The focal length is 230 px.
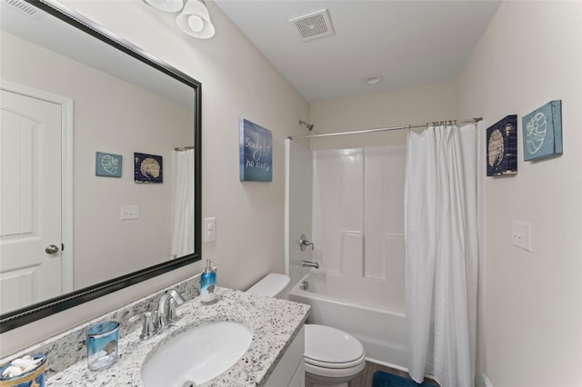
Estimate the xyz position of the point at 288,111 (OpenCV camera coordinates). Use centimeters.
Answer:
(-2, -82, 230)

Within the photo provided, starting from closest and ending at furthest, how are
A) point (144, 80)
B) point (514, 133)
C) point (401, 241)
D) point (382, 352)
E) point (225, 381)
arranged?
point (225, 381)
point (144, 80)
point (514, 133)
point (382, 352)
point (401, 241)

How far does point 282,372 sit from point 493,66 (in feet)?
6.60

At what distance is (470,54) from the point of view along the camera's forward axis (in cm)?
180

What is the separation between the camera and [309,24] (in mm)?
1480

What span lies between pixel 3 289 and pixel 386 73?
2.61 metres

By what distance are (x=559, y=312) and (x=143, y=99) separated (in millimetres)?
1847

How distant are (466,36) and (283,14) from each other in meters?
1.29

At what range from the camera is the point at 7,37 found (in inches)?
24.1

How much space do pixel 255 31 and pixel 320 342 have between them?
2190 mm

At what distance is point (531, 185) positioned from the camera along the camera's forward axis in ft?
3.44

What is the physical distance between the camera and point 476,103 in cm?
170

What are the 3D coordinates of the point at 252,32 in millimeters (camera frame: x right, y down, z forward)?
(-266, -1110, 1578)

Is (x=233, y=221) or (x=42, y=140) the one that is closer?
(x=42, y=140)

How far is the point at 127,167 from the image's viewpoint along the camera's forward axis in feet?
2.94

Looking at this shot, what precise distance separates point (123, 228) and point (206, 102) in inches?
30.4

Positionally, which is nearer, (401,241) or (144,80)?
(144,80)

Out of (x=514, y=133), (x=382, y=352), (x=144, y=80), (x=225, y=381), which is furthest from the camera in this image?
(x=382, y=352)

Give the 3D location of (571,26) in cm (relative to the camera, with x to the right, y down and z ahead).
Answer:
(99, -59, 81)

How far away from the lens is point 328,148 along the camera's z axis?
2.77 m

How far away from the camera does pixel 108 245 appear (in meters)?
0.84

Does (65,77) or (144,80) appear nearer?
(65,77)

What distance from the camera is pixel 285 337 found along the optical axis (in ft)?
2.74
